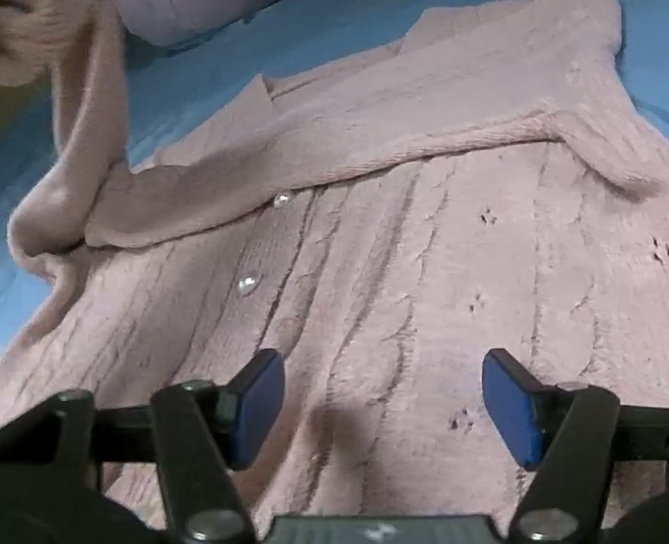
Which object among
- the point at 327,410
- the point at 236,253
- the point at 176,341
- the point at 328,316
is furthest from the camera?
the point at 236,253

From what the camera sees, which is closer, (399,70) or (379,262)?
(379,262)

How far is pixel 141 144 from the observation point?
0.618 meters

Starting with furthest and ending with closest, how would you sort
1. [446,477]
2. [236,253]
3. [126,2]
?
1. [126,2]
2. [236,253]
3. [446,477]

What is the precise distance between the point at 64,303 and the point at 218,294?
0.551ft

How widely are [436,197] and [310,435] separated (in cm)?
12.9

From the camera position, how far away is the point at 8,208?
817 millimetres

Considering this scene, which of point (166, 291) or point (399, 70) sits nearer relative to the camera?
point (166, 291)

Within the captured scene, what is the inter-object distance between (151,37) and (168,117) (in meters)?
0.452

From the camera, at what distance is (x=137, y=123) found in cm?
75.7

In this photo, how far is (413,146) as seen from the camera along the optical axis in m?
0.292

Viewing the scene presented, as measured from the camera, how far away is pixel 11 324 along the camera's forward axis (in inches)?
17.52

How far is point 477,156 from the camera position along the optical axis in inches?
10.49

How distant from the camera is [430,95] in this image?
33.4 centimetres

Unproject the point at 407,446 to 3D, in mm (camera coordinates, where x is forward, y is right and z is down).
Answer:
(163, 21, 52)

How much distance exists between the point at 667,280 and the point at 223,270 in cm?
22.9

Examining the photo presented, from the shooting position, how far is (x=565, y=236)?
0.196 m

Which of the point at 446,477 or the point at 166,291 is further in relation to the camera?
the point at 166,291

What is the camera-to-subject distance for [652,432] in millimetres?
83

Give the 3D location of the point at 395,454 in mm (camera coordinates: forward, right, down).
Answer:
(162, 18, 55)

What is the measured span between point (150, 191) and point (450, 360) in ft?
0.964

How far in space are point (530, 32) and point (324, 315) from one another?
24.0 centimetres

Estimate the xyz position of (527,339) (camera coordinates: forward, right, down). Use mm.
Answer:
(169, 60, 22)
